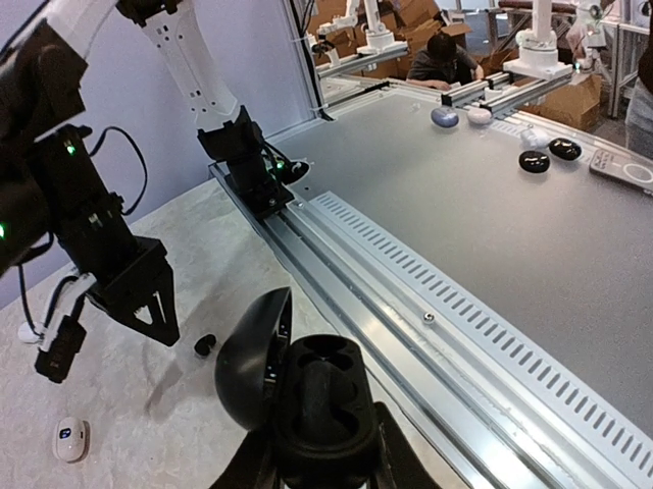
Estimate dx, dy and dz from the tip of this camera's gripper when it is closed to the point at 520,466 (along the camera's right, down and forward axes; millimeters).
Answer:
(145, 113, 97)

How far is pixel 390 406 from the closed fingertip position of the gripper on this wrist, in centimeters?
19.4

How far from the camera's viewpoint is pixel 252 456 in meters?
0.065

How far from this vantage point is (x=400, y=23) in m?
3.435

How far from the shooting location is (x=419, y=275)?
14.22 inches

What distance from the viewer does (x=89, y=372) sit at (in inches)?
14.16

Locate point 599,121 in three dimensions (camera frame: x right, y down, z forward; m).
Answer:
(2.203, -0.948, 2.060)

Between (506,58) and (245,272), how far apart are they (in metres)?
3.202

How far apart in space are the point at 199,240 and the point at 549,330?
48.4cm

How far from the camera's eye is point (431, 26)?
345.4 cm

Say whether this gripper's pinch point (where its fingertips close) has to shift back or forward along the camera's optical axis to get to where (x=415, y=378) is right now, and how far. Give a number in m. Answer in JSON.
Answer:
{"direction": "forward", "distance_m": 0.181}

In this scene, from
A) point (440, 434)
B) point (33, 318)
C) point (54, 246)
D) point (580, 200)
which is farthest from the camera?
point (54, 246)

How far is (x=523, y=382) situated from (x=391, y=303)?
153 mm

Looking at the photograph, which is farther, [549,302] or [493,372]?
[549,302]

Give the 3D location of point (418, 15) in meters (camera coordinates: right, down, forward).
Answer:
(1.131, -2.669, 3.436)

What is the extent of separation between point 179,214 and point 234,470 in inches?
24.21

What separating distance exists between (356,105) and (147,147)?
0.506 metres

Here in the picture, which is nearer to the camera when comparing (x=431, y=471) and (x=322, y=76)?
(x=431, y=471)

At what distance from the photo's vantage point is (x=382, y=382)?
0.914 feet

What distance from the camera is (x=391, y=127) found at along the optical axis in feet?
2.192

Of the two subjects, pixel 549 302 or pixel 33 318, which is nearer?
pixel 549 302

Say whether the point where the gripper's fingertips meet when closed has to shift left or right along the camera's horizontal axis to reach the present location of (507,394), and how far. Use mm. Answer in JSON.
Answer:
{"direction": "right", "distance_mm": 149}

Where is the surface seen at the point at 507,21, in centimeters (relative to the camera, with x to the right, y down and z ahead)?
(190.6, -226.5, 276.2)

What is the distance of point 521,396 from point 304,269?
0.276 meters

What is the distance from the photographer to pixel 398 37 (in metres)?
3.362

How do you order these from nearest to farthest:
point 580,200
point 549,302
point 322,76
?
1. point 549,302
2. point 580,200
3. point 322,76

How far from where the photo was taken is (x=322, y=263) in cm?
41.6
